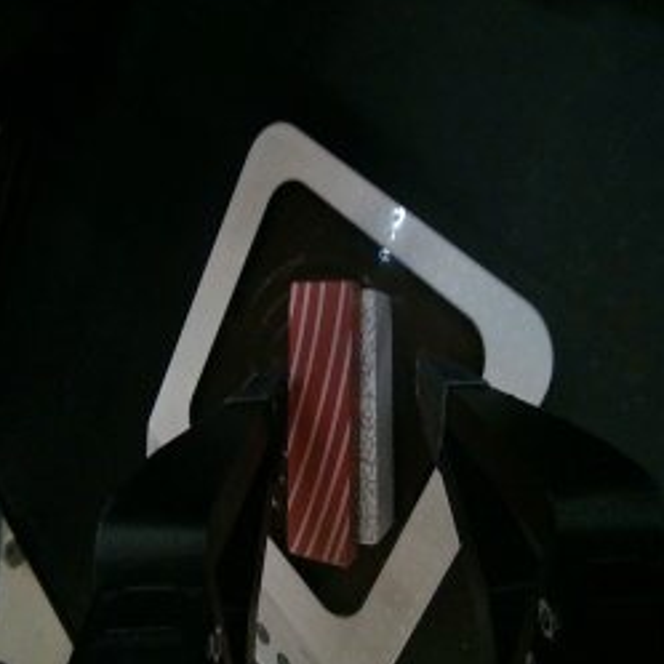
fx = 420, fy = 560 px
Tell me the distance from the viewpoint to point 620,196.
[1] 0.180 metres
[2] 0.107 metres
[1] 0.180 metres
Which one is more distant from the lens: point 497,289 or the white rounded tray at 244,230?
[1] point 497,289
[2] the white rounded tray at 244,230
[2] the white rounded tray at 244,230
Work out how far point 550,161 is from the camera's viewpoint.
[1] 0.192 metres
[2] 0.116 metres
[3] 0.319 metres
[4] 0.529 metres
[1] 0.192 metres
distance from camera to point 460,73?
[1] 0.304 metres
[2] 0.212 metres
[2] 0.212 metres
